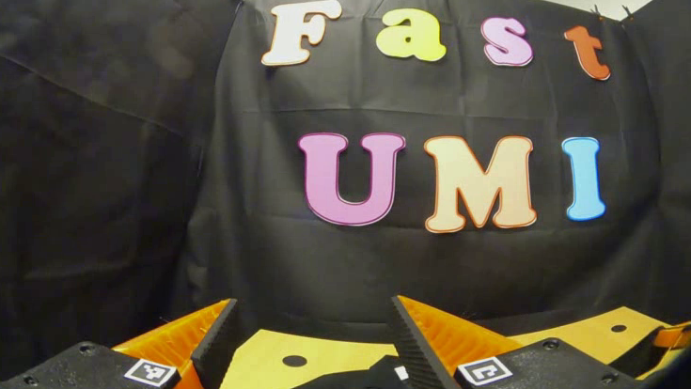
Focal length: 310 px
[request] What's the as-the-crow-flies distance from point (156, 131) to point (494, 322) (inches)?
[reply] ~44.8 inches
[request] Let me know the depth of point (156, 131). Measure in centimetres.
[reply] ~62.5 centimetres
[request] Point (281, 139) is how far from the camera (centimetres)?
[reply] ~86.7 centimetres
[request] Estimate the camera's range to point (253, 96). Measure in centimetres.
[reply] ~90.3 centimetres
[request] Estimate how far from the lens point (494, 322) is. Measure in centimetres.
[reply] ~76.1 centimetres
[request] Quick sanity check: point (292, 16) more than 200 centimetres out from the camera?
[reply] No
